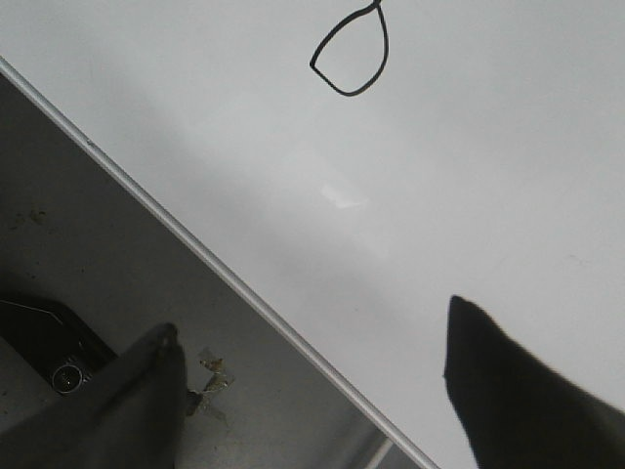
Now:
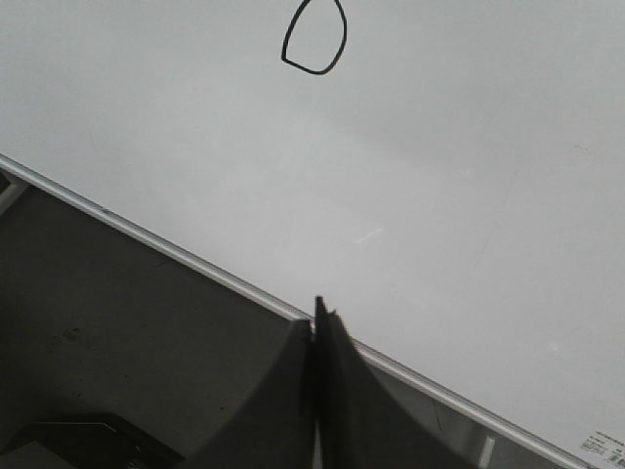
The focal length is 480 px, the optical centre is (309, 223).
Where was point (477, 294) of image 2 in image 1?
[431, 344]
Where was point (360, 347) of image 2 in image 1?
[309, 348]
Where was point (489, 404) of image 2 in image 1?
[411, 432]
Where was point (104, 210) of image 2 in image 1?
[91, 142]
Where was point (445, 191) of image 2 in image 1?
[433, 247]
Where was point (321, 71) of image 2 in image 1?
[350, 93]
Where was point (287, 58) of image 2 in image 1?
[316, 66]
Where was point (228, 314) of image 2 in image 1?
hidden
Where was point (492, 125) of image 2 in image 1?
[498, 207]
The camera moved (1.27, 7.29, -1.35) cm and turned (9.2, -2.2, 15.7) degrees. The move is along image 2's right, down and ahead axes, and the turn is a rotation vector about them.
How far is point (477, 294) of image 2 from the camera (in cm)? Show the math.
Same point in image 1: (431, 344)
Lens distortion: small
With the camera's turn undone = (431, 344) rotated by (-9.2, 2.2, -15.7) degrees = (498, 388)
Parallax in y = 388 - 294 = 94 px
Pixels from centre = 388 - 223 = 165 px
Depth = (focal length * move down - pixels from centre * move ahead) / parallax = (480 * 7.29 - 165 * (-1.35)) / 94 = (3499.2 - (-222.75)) / 94 = 3721.95 / 94 = 39.6 cm
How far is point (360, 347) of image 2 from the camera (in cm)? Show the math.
Same point in image 1: (309, 348)
Lens distortion: small
With the camera's turn undone = (309, 348) rotated by (-9.2, 2.2, -15.7) degrees = (375, 426)
Parallax in y = 426 - 347 = 79 px
Pixels from centre = 426 - 223 = 203 px
Depth = (focal length * move down - pixels from centre * move ahead) / parallax = (480 * 7.29 - 203 * (-1.35)) / 79 = (3499.2 - (-274.05)) / 79 = 3773.25 / 79 = 47.8 cm
